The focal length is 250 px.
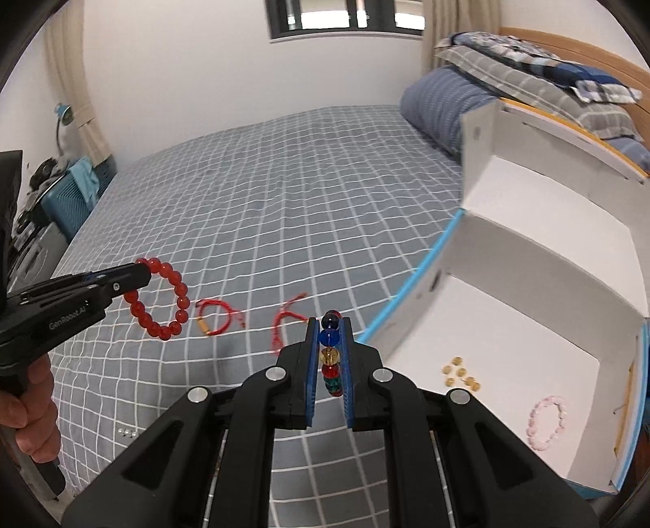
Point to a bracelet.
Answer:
(330,358)

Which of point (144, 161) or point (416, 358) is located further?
point (144, 161)

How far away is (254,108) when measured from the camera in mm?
919

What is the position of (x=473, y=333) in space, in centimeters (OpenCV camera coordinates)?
(18.5, 9.0, 28.1)

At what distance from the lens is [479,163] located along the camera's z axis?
293mm

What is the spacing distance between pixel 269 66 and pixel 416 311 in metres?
1.107

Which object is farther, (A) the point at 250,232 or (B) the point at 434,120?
(B) the point at 434,120

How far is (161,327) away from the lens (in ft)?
0.576

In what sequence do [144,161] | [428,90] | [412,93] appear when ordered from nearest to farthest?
[428,90] → [412,93] → [144,161]

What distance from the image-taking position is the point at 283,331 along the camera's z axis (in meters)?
0.312

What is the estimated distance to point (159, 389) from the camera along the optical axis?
9.95 inches

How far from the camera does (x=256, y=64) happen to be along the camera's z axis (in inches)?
30.73

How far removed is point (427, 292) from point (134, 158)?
1.421 m

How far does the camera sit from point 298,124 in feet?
2.889

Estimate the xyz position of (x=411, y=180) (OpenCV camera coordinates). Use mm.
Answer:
(203, -214, 591)

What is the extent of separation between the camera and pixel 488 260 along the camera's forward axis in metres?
0.286

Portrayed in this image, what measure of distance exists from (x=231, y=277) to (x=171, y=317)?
0.411 feet

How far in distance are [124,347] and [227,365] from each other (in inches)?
8.58
